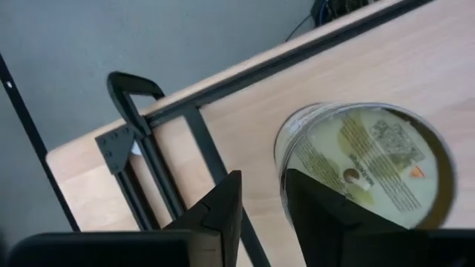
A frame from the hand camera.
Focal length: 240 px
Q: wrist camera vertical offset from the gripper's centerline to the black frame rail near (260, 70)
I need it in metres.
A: up: 0.039
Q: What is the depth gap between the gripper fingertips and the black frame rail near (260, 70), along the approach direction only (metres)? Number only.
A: 0.098
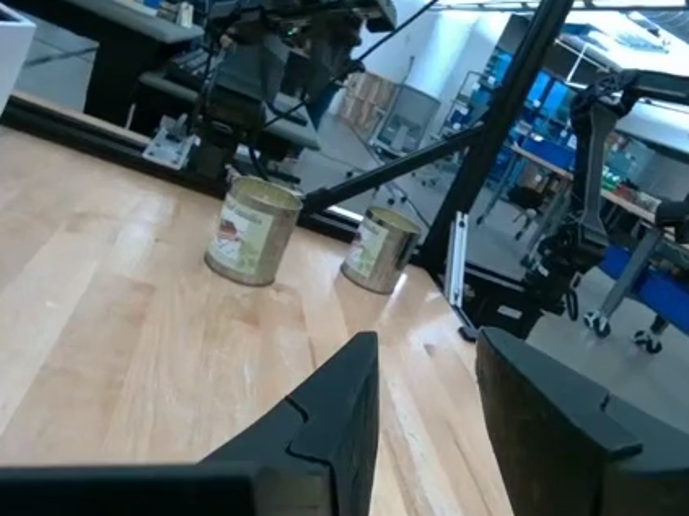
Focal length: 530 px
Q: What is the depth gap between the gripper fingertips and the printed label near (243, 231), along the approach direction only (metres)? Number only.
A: 0.392
